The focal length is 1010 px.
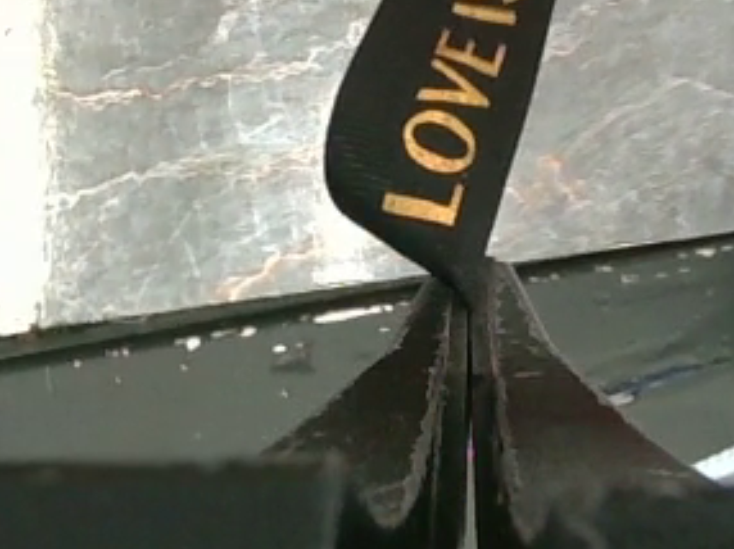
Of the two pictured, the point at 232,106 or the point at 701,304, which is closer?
the point at 232,106

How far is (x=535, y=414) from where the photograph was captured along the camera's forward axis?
9.2cm

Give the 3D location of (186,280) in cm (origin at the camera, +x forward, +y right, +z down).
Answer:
(31.1, -5.3, 0.1)

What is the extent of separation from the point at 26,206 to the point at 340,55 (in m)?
0.106

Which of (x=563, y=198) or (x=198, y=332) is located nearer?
(x=198, y=332)

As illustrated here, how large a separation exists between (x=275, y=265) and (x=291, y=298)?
1.6cm

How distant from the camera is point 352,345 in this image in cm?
35.5

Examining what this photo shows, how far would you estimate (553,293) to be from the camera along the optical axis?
0.411 m

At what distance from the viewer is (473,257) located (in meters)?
0.126

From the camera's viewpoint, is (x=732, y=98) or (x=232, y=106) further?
(x=732, y=98)

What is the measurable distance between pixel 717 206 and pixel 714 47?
0.079 metres

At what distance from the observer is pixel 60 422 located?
0.297m

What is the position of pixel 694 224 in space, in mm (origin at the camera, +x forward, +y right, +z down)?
(460, 154, -23)

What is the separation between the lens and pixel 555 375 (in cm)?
10.2

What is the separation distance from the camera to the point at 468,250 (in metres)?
0.126

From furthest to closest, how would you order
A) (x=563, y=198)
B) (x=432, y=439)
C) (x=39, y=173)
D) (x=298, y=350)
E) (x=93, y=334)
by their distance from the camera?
(x=563, y=198) → (x=298, y=350) → (x=93, y=334) → (x=39, y=173) → (x=432, y=439)

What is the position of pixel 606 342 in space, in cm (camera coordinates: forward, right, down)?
(44.1, 10.6, 3.0)

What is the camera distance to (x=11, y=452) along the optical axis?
29.2 cm

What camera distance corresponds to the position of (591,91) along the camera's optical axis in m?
0.395

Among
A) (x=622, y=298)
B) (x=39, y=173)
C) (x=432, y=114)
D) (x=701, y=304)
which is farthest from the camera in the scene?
(x=701, y=304)

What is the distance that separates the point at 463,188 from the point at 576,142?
11.14 inches

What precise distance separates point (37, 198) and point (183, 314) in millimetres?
59

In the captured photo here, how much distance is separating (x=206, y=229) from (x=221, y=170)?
18 millimetres
